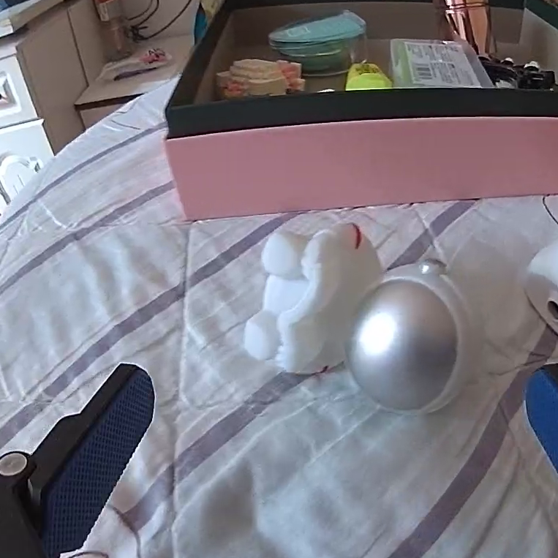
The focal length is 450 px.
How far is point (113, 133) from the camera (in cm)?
27.5
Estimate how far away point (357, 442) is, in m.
0.13
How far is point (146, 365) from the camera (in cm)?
15.0
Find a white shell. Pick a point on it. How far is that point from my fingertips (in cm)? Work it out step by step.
Where the fingertips would meet: pixel (335, 355), depth ≈ 13.1 cm
White shell: pixel (409, 342), depth ≈ 11.5 cm
Forward = object depth − fingertip depth = 11.5 − 13.1 = -1.6 cm
Right of the fingertips ≈ 1.9 cm
Down from the fingertips ≈ -0.7 cm
Straight-line distance = √(forward² + right² + down²) = √((-1.6)² + 1.9² + (-0.7)²) = 2.6 cm
